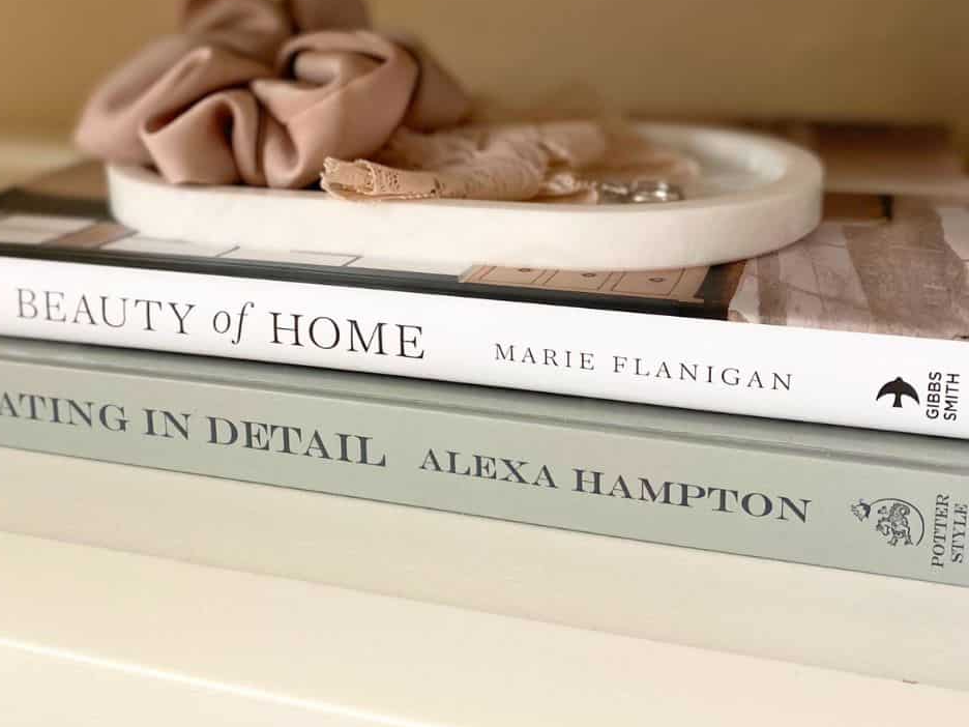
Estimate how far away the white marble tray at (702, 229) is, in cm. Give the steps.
Edges: (106, 193), (825, 193)
Real span: about 24.3 cm
Span in the image = 825 - 106 = 719 px
Focal length: about 1200 px
Depth = focal length * real span / span in the image = 1200 * 24.3 / 719 = 40.6 cm
